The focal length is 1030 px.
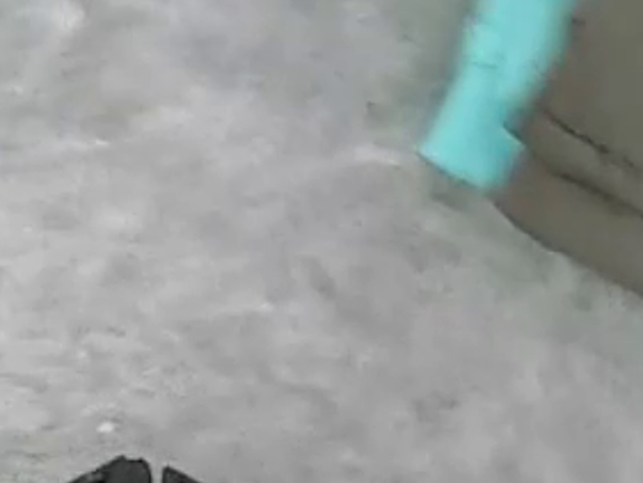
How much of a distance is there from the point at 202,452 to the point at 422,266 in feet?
0.206

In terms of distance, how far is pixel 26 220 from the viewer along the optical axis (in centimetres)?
20.6

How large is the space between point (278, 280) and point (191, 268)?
0.018 m

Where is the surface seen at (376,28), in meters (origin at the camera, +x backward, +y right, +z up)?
(-0.203, 0.010, 0.040)

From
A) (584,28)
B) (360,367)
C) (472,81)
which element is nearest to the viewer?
(584,28)

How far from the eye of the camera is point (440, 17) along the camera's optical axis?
203 mm

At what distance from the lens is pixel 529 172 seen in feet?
0.561

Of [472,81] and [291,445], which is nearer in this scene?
[472,81]

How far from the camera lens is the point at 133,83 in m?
0.201

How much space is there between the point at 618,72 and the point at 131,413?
0.394 ft

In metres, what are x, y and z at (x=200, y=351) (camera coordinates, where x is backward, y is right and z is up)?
(-0.217, -0.026, -0.023)

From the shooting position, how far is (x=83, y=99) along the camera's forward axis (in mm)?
201

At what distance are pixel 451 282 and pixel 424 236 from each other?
0.012 meters

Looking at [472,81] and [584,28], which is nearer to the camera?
[584,28]

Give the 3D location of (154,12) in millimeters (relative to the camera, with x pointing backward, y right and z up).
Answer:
(-197, -32, 43)

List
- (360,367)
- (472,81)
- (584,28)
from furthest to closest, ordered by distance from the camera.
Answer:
(360,367)
(472,81)
(584,28)

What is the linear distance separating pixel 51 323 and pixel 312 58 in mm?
76

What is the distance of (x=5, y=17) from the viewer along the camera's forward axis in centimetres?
19.5

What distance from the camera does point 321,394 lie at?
0.223 meters

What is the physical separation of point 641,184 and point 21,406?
5.20 inches

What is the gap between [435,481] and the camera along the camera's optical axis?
23.2 centimetres

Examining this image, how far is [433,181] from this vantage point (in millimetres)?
212
